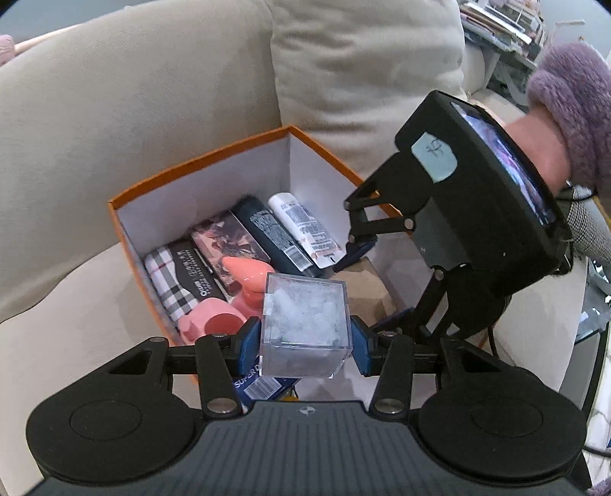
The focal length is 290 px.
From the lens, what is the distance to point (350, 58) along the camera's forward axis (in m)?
0.276

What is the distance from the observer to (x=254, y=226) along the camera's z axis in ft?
0.994

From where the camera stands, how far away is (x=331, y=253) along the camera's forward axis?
310mm

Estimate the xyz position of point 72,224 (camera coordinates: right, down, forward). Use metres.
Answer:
(-0.286, -0.035, 0.262)

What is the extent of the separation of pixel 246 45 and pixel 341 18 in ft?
0.421

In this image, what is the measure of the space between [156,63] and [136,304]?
279 mm

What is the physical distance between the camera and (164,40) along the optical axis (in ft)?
0.749

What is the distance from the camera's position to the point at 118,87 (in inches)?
8.86

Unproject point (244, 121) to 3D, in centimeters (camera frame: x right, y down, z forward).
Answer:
(-7.9, -17.8, 34.9)

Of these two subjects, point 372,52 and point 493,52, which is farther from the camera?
point 493,52

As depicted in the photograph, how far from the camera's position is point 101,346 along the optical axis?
0.787 ft

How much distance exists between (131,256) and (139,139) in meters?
0.165

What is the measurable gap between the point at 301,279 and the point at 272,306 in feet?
0.071

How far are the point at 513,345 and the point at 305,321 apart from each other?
34.1 cm

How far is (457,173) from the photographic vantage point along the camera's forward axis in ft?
0.272

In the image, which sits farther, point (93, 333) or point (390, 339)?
point (93, 333)

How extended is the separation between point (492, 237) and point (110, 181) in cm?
36.3

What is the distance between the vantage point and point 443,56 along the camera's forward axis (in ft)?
1.071

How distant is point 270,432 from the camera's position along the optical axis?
0.050 m

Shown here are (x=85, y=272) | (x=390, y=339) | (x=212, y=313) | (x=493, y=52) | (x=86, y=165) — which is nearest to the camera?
(x=390, y=339)

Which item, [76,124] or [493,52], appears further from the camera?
[493,52]

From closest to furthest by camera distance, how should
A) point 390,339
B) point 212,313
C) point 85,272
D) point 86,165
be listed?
point 390,339, point 212,313, point 86,165, point 85,272

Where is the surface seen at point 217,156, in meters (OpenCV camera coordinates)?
(-0.082, -0.092, 0.253)
